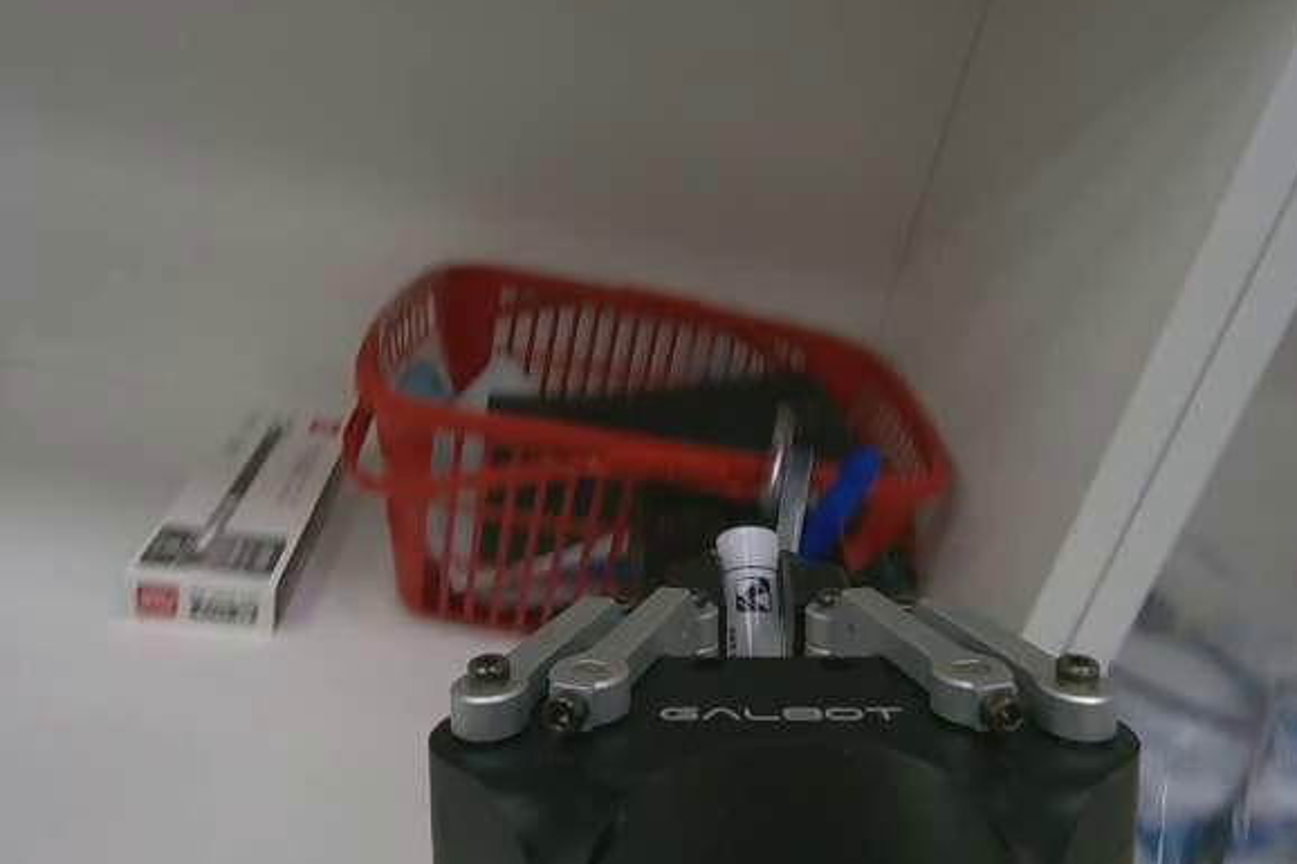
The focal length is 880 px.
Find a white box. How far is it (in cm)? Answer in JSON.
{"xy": [221, 562], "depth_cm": 35.1}
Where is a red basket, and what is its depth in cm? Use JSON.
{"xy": [517, 535], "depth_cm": 34.8}
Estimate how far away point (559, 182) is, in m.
0.465
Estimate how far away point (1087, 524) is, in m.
0.287
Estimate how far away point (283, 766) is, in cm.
30.0
